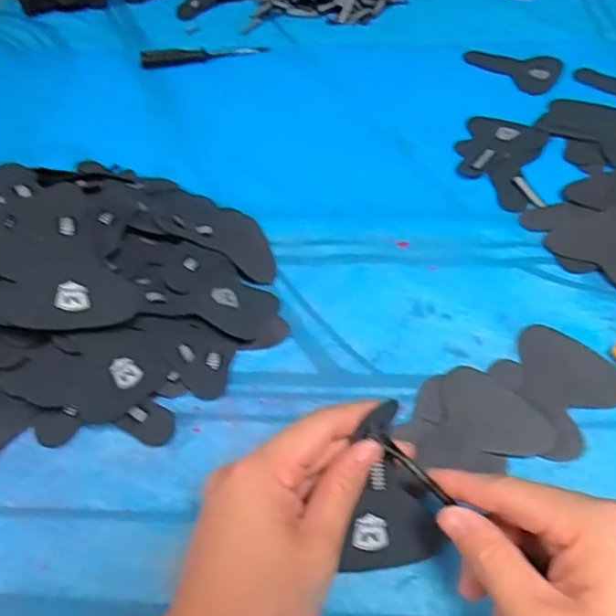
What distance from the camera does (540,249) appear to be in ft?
1.634

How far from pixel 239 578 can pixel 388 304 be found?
238mm

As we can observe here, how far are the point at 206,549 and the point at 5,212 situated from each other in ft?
0.858

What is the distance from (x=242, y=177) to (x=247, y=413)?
0.767 ft

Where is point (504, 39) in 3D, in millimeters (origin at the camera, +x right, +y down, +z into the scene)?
(213, -291, 714)

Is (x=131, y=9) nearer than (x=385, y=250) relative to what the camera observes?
No

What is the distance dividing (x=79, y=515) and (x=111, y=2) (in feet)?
2.238

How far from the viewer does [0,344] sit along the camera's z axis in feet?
1.336

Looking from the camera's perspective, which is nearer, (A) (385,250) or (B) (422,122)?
(A) (385,250)

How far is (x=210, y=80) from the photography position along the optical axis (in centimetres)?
67.7

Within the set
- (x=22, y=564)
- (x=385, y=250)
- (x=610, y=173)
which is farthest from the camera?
(x=610, y=173)

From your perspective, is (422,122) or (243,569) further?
(422,122)

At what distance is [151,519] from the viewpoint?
1.248 ft

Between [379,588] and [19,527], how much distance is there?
20.8 centimetres

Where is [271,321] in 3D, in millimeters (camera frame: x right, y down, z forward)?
(-26, 9, 467)

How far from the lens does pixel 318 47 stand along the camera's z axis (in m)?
0.708

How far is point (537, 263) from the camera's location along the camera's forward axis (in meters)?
0.489

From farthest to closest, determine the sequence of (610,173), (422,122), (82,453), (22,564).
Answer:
(422,122)
(610,173)
(82,453)
(22,564)

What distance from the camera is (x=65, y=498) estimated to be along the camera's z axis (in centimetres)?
39.2

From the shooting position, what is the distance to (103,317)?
40.6 cm

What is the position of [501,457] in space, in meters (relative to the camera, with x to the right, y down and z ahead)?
(0.114, 0.088, 0.389)

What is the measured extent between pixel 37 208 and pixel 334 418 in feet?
0.799

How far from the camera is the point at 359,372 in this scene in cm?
44.0
